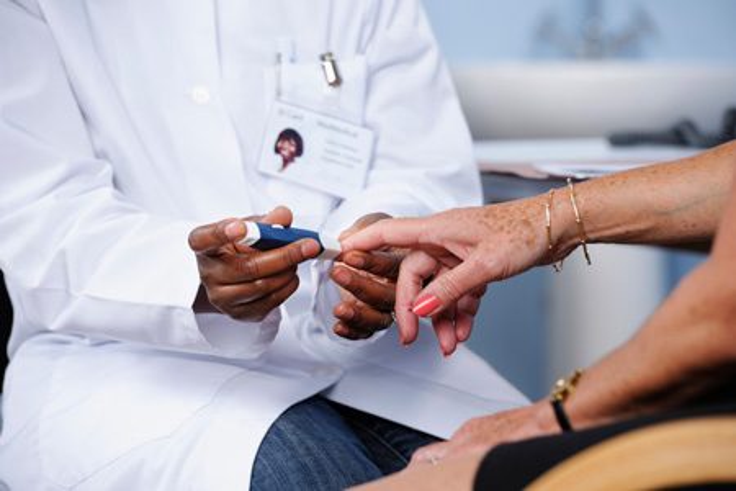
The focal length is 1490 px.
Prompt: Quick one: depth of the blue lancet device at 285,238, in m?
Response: Its depth is about 1.053m.

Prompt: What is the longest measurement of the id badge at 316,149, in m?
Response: Probably 0.094m.

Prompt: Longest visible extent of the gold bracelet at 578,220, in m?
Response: Around 0.067m, longest side.

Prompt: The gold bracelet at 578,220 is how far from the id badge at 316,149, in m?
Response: The distance is about 0.282m.

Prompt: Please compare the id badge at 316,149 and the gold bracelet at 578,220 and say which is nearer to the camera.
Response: It looks like the gold bracelet is nearer.

